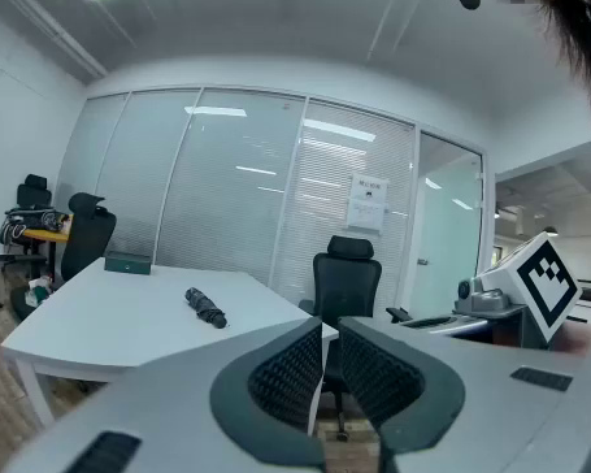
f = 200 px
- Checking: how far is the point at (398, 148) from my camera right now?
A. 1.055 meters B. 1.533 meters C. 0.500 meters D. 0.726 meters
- B
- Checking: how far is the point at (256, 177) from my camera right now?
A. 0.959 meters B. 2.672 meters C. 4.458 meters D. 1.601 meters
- D
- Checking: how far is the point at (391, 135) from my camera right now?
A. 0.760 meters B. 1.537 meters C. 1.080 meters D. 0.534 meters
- B
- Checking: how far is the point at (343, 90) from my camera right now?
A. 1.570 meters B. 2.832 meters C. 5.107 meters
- A
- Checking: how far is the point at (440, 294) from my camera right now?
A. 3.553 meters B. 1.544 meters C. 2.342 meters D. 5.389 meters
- B
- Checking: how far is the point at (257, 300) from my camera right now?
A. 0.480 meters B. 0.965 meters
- B
